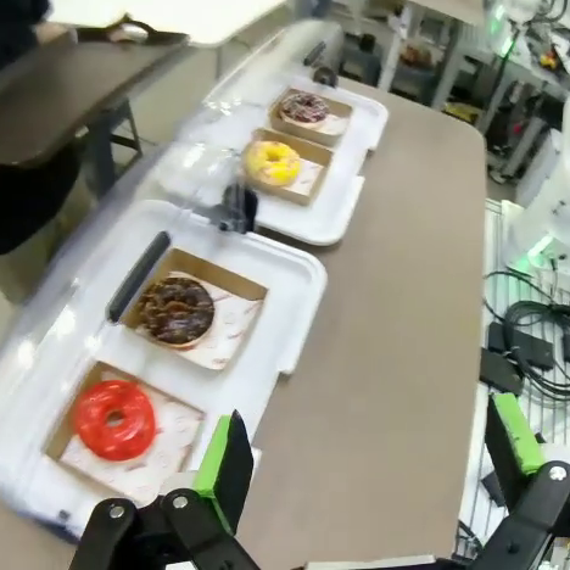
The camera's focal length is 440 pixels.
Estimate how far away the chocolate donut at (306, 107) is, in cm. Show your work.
True span ≈ 9.2 cm
Edges: (280, 108), (328, 108)
Span in the image = 328 − 280 = 48 px
Depth = focal length × true span / span in the image = 440 × 9.2 / 48 = 84.3 cm
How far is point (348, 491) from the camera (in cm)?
45.7
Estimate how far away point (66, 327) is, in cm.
31.6
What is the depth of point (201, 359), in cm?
49.6
